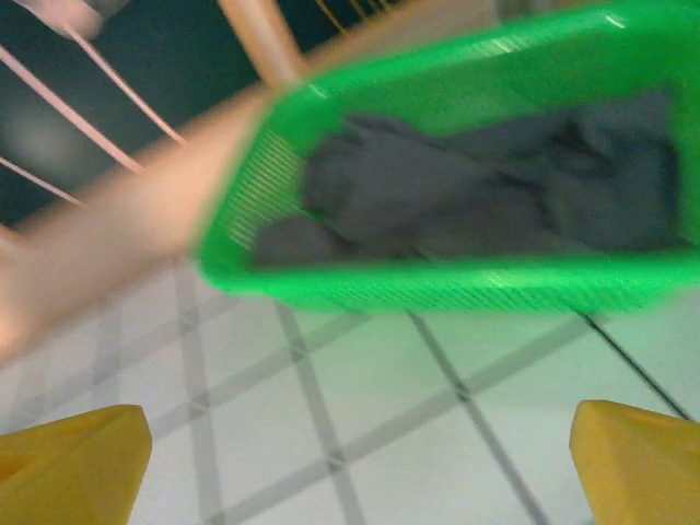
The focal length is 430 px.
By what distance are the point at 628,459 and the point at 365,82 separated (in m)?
0.423

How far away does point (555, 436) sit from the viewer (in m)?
0.258

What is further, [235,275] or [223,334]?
[223,334]

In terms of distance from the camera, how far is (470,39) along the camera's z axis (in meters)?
0.382

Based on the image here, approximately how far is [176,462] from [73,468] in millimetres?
315

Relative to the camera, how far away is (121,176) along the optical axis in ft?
1.471

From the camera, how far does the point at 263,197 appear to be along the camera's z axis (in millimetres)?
411

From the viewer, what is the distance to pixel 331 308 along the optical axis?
37.4 centimetres

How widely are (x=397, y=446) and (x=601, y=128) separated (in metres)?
0.269

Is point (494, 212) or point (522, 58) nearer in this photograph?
point (494, 212)

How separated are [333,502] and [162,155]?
36.8cm

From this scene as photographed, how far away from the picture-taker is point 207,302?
44.4 centimetres

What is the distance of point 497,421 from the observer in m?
0.275

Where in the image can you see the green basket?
(438,289)

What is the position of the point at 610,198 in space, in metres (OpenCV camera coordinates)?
(0.180, -0.047, 0.295)

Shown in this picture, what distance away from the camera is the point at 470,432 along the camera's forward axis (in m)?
0.277

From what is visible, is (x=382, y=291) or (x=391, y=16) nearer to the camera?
(x=382, y=291)

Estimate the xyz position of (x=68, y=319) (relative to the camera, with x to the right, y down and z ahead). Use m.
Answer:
(-0.340, 0.064, 0.518)
